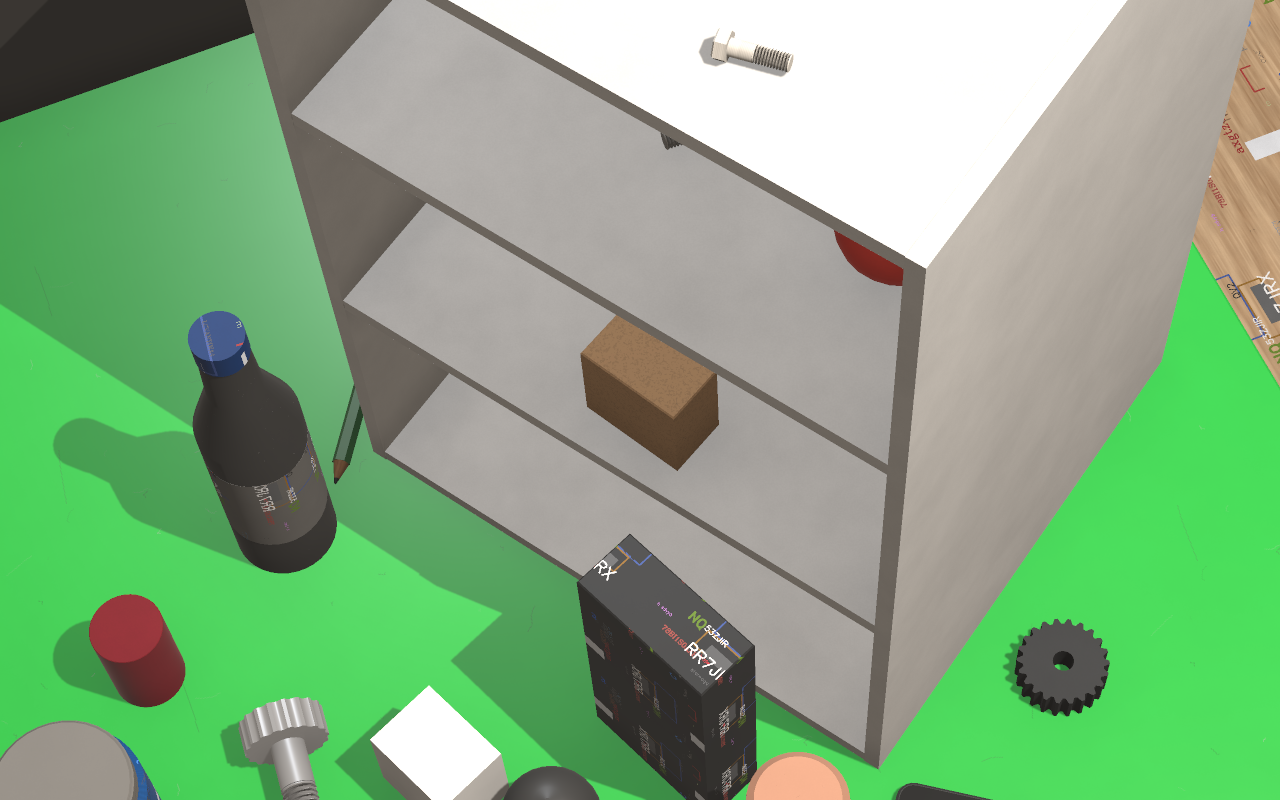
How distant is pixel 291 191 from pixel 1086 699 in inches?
23.30

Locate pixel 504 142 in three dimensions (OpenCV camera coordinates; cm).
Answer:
(-6.4, -12.2, 130.2)

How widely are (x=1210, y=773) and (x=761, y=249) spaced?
1.508ft

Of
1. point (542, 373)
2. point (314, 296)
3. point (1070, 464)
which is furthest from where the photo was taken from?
point (314, 296)

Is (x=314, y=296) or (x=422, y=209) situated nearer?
(x=422, y=209)

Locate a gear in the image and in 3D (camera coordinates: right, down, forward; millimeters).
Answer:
(1058, 682), at (234, 158, 1534)

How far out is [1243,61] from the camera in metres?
2.755

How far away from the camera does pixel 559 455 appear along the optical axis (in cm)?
162.5

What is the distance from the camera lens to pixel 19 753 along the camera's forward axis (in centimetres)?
143.6

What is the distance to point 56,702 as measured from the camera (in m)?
1.575

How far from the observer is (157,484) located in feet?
5.376

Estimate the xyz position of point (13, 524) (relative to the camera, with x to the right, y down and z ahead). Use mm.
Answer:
(-373, 74, 1630)

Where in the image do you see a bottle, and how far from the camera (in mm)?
(258, 451), 1480 mm

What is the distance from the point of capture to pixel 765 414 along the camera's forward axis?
1.430 m

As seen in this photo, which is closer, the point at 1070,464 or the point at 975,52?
the point at 975,52

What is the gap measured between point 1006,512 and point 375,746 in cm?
36.5

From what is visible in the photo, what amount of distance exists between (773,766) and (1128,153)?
36.5 cm

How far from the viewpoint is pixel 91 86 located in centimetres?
177.3

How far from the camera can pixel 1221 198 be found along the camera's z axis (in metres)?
2.681
